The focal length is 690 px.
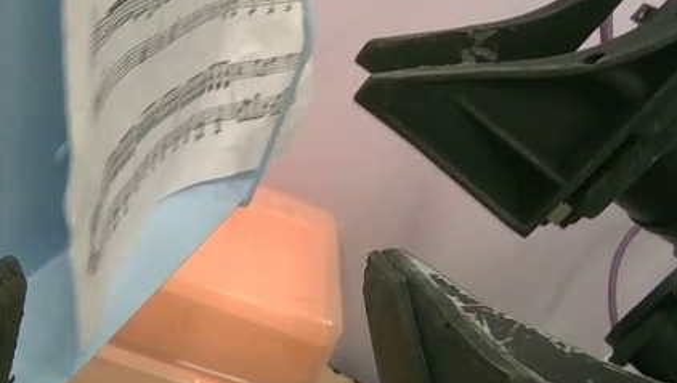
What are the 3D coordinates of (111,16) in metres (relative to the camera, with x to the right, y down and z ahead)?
(-0.067, -0.051, 0.192)

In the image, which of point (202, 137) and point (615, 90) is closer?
point (615, 90)

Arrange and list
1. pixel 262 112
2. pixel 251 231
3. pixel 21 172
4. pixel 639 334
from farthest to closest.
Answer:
pixel 251 231 → pixel 639 334 → pixel 262 112 → pixel 21 172

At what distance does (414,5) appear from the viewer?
691 mm

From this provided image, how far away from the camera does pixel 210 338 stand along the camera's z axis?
63.3 cm

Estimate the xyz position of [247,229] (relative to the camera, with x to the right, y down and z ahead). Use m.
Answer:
(-0.094, 0.039, 0.699)

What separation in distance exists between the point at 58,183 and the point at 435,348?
0.150 meters

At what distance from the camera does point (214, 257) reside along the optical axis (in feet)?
2.118

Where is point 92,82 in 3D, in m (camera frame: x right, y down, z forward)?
(-0.071, -0.031, 0.191)

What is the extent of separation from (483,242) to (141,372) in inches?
15.80

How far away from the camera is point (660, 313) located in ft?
1.940

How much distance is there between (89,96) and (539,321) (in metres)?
0.754

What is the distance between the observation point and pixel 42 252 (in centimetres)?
22.7

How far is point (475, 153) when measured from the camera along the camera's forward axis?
26.7 cm

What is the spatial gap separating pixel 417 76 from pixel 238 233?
45.4 cm

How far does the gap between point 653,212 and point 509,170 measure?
67mm

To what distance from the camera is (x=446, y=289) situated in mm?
121

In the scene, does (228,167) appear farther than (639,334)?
No

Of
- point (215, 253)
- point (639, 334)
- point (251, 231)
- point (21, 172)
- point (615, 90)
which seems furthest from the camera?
point (251, 231)

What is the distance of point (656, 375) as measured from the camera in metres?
0.581

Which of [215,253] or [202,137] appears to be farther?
[215,253]

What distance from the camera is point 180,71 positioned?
268 millimetres

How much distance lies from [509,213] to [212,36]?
5.46 inches
